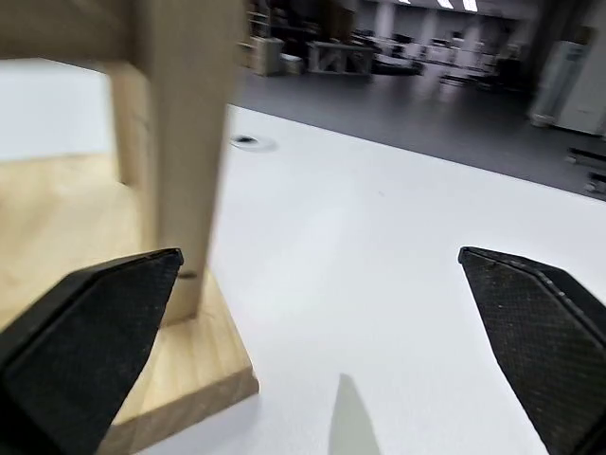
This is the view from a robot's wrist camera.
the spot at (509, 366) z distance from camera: 7 cm
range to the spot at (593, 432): 5 cm
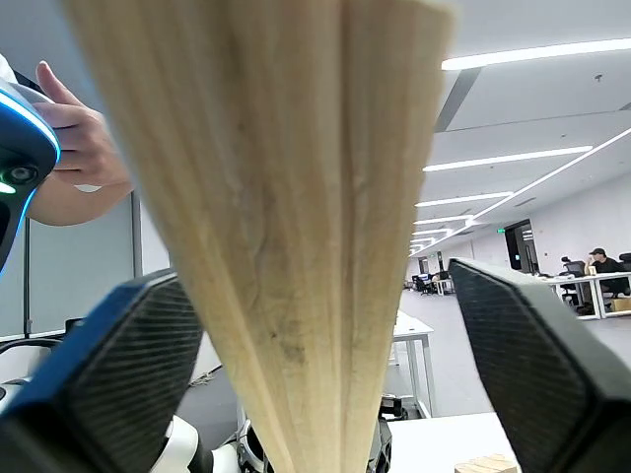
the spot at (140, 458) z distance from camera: 7 cm
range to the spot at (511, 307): 6 cm
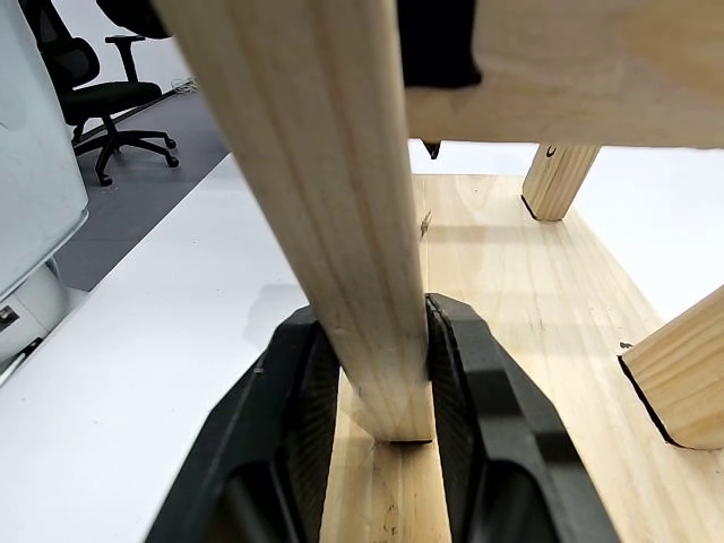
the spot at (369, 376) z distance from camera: 8 cm
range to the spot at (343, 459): 12 cm
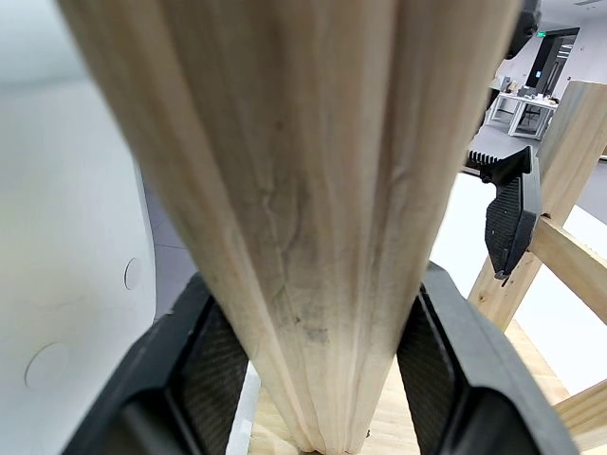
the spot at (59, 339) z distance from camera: 13 cm
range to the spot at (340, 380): 8 cm
